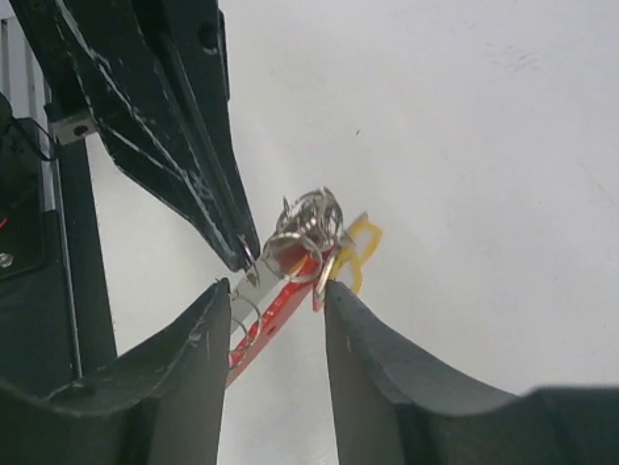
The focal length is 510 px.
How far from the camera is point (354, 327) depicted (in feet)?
0.355

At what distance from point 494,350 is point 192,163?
0.313m

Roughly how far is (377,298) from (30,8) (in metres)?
0.326

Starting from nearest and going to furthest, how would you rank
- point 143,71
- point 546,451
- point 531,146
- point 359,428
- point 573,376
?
point 546,451 < point 359,428 < point 143,71 < point 573,376 < point 531,146

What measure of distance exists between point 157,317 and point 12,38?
1.503ft

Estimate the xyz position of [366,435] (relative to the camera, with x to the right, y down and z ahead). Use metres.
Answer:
(0.009, 0.034, 0.087)

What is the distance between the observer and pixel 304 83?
22.17 inches

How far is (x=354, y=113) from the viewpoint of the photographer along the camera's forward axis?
535 mm

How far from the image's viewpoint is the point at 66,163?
20.50 inches

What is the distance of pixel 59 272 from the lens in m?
0.445

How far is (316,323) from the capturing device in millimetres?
415

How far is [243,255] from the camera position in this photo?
189mm

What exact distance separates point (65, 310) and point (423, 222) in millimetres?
321

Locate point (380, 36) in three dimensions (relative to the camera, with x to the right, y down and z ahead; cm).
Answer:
(8.1, -22.6, 59.5)

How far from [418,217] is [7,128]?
0.371 m

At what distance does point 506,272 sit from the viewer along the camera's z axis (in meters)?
0.433

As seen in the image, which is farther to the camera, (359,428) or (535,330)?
(535,330)

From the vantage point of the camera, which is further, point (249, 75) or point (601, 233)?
point (249, 75)

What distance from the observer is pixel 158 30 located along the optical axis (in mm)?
158

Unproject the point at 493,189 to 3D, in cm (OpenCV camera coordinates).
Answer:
(16.7, -3.9, 47.7)

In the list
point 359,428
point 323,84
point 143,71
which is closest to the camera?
point 359,428

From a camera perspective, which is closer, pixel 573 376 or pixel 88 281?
pixel 573 376

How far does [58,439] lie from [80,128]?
0.191 metres
